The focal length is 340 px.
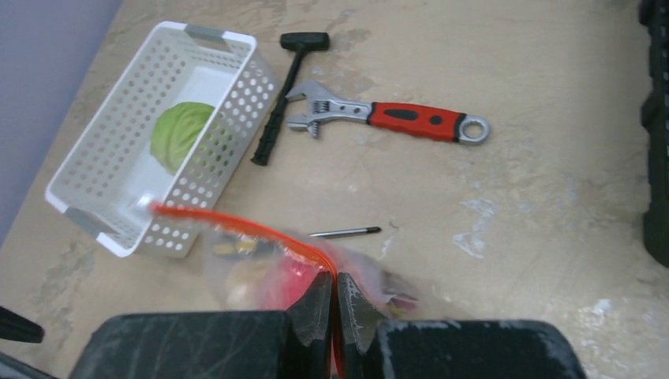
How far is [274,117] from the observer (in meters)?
0.453

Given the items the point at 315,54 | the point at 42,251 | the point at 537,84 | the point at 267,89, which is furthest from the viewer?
the point at 42,251

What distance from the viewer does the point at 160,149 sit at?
0.408m

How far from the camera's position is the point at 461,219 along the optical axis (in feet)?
1.115

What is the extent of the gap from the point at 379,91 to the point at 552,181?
21.9 cm

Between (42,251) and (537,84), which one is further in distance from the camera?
(42,251)

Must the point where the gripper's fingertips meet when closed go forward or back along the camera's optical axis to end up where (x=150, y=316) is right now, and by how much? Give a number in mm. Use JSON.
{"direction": "back", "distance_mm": 112}

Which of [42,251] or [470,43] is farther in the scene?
[42,251]

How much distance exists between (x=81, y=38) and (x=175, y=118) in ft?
1.629

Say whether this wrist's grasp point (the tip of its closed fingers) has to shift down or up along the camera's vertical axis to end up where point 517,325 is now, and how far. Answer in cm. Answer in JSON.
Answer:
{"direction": "up", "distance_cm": 2.3}

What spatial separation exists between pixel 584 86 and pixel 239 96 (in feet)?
1.237

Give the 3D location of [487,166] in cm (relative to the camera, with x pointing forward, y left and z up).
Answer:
(34.8, -15.0, 2.7)

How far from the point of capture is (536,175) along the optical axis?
1.080 ft

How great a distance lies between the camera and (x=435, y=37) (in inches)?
16.77

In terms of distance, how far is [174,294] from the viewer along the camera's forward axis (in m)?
0.427

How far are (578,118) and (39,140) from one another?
867 millimetres

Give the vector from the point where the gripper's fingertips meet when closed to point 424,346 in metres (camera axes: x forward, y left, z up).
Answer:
(-0.114, -0.010, 0.022)

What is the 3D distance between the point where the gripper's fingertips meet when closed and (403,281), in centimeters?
20.9

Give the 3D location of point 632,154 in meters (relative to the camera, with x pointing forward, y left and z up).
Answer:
(0.307, -0.265, 0.036)

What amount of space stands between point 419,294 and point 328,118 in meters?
0.233

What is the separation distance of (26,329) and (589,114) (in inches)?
18.23

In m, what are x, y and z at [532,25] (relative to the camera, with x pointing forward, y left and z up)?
(0.386, -0.219, 0.191)

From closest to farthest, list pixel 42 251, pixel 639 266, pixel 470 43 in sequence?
pixel 639 266 < pixel 470 43 < pixel 42 251

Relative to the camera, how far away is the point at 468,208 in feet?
1.118

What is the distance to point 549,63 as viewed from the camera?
0.363m

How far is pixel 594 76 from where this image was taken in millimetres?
342

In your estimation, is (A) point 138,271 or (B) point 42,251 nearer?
(A) point 138,271
